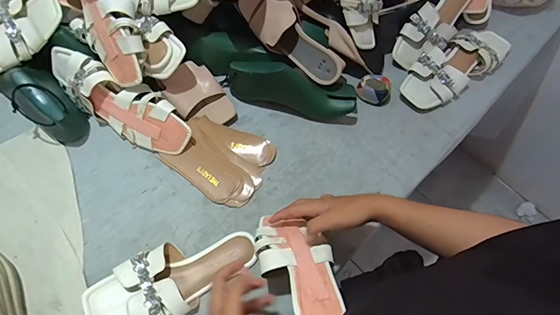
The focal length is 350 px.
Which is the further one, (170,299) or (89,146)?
(89,146)

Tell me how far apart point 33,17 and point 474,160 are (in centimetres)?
148.0

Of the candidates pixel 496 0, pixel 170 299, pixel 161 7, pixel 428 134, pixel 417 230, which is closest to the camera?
pixel 417 230

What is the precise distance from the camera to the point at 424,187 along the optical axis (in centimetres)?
140.9

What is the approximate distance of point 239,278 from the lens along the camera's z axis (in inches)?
18.42

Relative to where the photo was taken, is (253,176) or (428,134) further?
(428,134)

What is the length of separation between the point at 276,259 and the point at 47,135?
44.9 cm

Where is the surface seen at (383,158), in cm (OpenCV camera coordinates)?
(18.5, 0.2, 63.6)

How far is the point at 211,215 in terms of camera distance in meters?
0.579

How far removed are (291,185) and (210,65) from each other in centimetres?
27.0

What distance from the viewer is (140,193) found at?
0.589 meters

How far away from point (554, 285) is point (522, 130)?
46.73 inches

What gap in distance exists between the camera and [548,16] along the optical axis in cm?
78.2

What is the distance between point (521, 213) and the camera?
1402 mm

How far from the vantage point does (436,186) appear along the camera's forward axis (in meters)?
1.404

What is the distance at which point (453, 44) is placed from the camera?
0.728 metres

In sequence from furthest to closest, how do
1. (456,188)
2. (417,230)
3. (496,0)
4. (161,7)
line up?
1. (456,188)
2. (496,0)
3. (161,7)
4. (417,230)

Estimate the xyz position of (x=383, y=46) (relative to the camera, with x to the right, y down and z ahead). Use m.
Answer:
(0.208, -0.223, 0.698)

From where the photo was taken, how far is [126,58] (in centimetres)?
53.4

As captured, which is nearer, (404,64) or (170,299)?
(170,299)

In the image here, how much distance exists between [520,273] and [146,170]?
53.1 centimetres

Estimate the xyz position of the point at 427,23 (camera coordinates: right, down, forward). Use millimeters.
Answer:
(284, -259, 669)

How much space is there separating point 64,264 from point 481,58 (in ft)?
2.687
